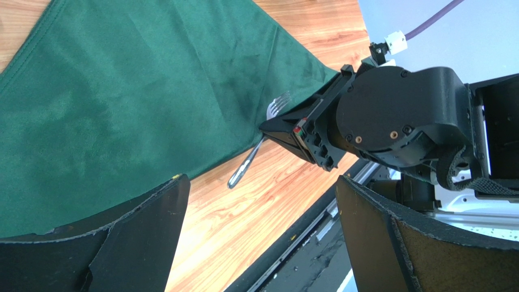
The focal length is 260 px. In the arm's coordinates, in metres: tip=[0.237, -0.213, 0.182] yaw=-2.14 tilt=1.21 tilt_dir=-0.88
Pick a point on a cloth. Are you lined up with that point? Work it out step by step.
Cloth: pixel (143, 81)
Going straight down, the gripper lands at: (157, 192)
Error right in the picture ≈ -0.029 m
Error up in the picture ≈ 0.117 m
Picture right, in the arm's axes = (cos(yaw), sin(yaw)) = (cos(-2.14), sin(-2.14)) = (-0.539, -0.842)
Picture up, in the arm's axes = (-sin(yaw), cos(yaw)) = (0.842, -0.539)
Move = error right · picture right + error up · picture up = -0.029 · (-0.539, -0.842) + 0.117 · (0.842, -0.539) = (0.114, -0.039) m
New position = tip + move = (0.237, -0.213) + (0.114, -0.039) = (0.351, -0.252) m
Distance to move = √(0.114² + (-0.039)²) = 0.120 m
Lined up (within 0.02 m)? 0.120 ≥ 0.02, so no
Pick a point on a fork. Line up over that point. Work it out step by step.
Fork: pixel (278, 104)
Going straight down, the gripper lands at: (157, 192)
Error right in the picture ≈ 0.149 m
Error up in the picture ≈ 0.133 m
Picture right, in the arm's axes = (cos(yaw), sin(yaw)) = (cos(-2.14), sin(-2.14)) = (-0.539, -0.842)
Picture up, in the arm's axes = (-sin(yaw), cos(yaw)) = (0.842, -0.539)
Move = error right · picture right + error up · picture up = 0.149 · (-0.539, -0.842) + 0.133 · (0.842, -0.539) = (0.032, -0.197) m
New position = tip + move = (0.237, -0.213) + (0.032, -0.197) = (0.269, -0.410) m
Distance to move = √(0.032² + (-0.197)²) = 0.200 m
Lined up already (within 0.02 m)? 0.200 ≥ 0.02, so no
